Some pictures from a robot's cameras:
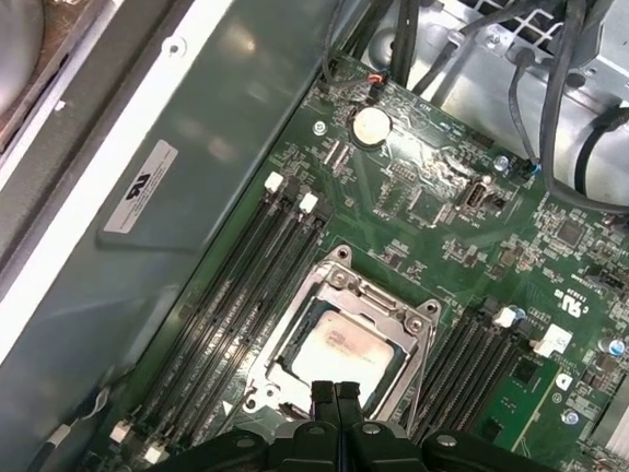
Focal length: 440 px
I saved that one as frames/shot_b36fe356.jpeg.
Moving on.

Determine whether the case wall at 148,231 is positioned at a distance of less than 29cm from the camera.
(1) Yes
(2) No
1
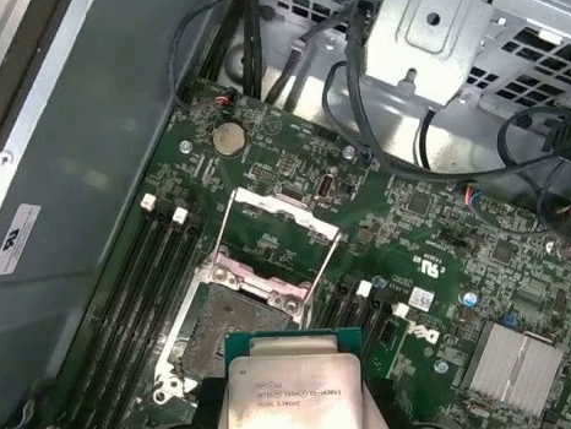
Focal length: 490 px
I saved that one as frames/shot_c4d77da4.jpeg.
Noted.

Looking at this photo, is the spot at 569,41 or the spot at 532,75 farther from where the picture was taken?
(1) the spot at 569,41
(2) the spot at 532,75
2
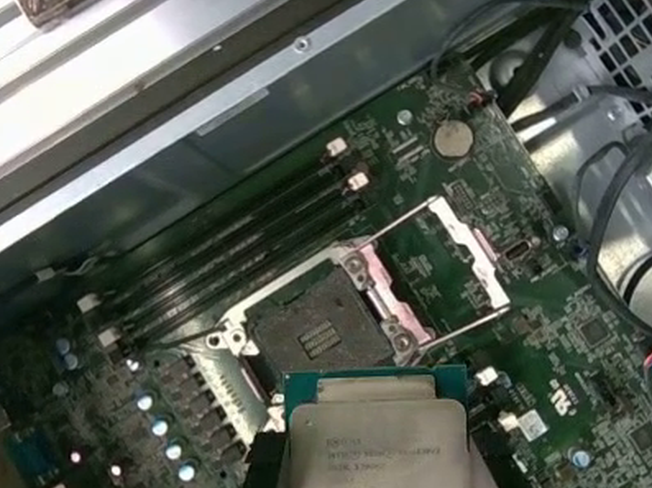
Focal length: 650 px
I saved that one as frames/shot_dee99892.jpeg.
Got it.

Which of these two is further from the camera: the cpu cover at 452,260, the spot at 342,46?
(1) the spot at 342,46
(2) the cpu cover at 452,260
2
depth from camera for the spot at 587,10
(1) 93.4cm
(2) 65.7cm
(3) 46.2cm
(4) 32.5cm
4
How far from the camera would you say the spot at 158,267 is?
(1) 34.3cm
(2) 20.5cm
1
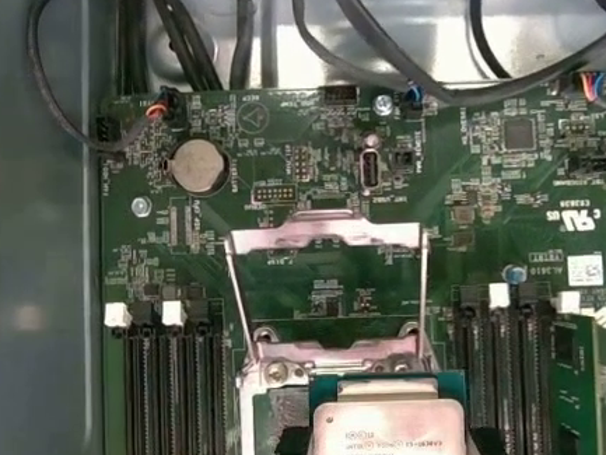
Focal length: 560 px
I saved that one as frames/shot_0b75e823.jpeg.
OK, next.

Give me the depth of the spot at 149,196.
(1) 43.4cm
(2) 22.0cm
2
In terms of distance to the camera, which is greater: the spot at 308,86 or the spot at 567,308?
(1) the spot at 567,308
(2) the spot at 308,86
2
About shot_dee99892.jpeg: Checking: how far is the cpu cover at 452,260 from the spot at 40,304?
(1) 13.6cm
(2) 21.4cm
2
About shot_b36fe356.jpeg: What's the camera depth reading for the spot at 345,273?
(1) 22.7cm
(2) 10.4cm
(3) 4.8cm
1
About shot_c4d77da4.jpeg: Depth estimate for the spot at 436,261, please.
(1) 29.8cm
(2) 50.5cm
1
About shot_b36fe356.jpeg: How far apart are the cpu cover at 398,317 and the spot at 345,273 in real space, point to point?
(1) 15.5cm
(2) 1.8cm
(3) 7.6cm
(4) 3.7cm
4
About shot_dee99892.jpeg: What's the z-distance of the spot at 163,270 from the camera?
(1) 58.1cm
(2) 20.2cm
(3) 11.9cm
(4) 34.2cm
4
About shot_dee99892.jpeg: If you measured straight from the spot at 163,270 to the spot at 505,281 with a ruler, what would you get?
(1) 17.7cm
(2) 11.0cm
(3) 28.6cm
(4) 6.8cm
1
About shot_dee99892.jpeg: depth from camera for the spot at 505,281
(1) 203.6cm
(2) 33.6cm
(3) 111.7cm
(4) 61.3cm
2
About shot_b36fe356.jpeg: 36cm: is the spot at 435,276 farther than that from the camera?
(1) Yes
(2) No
2
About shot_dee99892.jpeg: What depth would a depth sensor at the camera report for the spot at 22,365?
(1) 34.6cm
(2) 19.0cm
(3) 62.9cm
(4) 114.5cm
1
